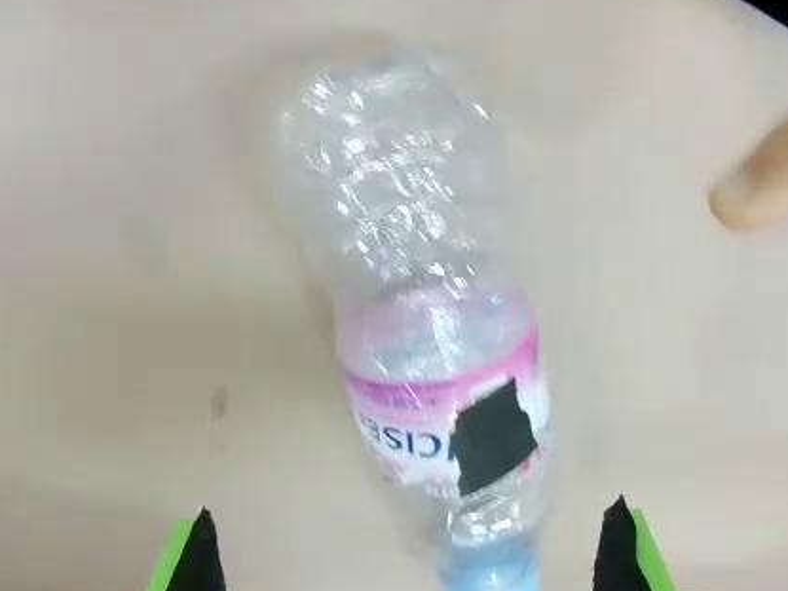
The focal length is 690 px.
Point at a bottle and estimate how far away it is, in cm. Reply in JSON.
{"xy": [395, 158], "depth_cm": 14.6}
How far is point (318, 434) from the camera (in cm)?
21.7
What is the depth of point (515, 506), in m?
0.184
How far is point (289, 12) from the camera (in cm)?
17.3
